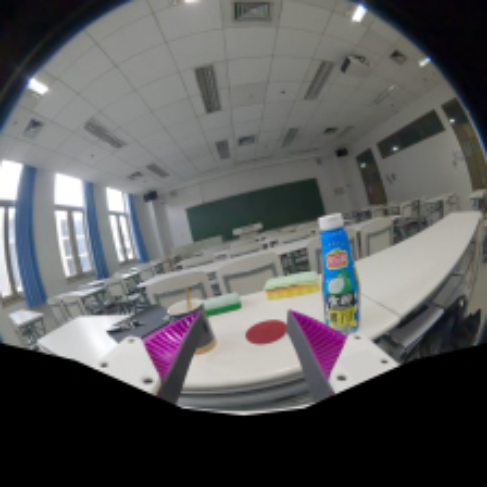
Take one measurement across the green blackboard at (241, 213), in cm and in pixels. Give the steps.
Actual size ~ 448.4 cm
Opposite edges: (189, 225), (321, 197)
Size in pixels = sqrt((321 - 189)**2 + (225 - 197)**2) = 135 px
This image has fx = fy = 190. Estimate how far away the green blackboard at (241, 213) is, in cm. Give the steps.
Distance from the camera = focal length * actual size / size in pixels = 190 * 448.4 / 135 = 631.1 cm
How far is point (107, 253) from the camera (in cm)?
377.2
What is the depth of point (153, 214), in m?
5.806
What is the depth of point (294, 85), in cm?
199.3
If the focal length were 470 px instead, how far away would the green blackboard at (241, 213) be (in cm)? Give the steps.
Distance from the camera = focal length * actual size / size in pixels = 470 * 448.4 / 135 = 1561.1 cm
